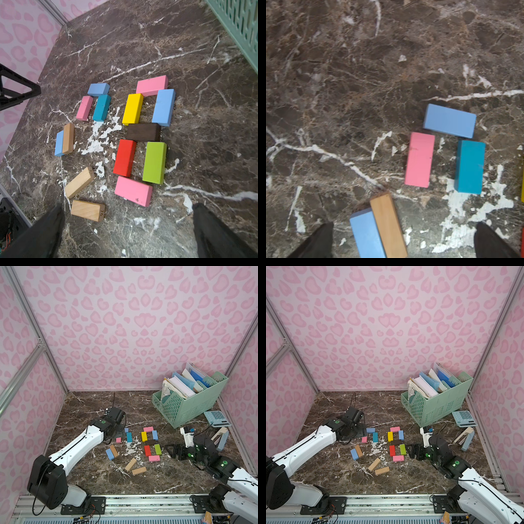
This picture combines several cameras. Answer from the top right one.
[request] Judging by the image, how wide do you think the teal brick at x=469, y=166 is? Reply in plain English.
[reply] About 3.3 cm, judging by the image.
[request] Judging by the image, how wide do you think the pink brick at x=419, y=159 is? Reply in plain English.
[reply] About 2.9 cm, judging by the image.
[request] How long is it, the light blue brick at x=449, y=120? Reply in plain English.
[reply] I'd guess 6.3 cm.
